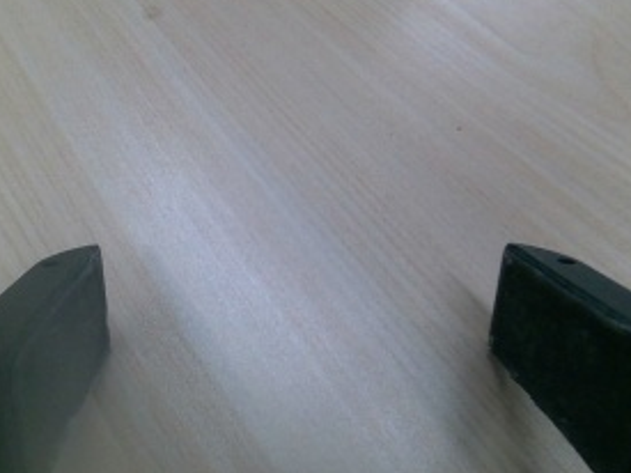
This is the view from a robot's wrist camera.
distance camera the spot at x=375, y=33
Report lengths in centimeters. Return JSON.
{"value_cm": 15.4}
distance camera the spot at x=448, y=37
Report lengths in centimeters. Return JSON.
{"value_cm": 15.5}
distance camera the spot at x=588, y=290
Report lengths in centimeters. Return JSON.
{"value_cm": 7.6}
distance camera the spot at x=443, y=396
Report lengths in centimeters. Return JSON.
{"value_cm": 10.2}
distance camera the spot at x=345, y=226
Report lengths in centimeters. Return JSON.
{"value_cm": 12.0}
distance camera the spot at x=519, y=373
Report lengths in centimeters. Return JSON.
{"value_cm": 9.1}
